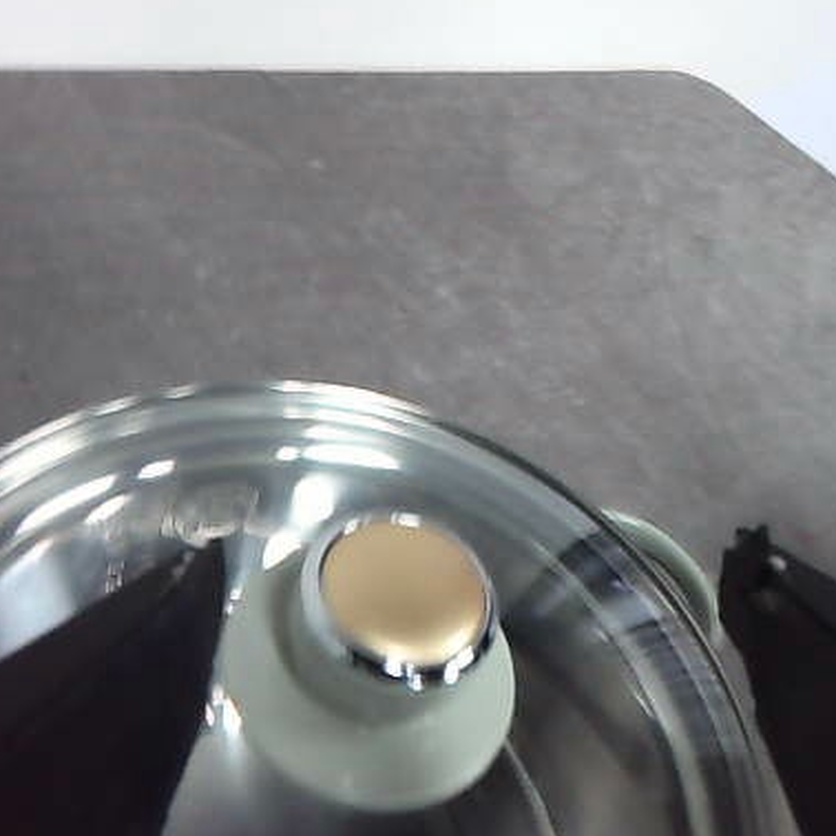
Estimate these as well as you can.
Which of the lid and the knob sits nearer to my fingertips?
The knob

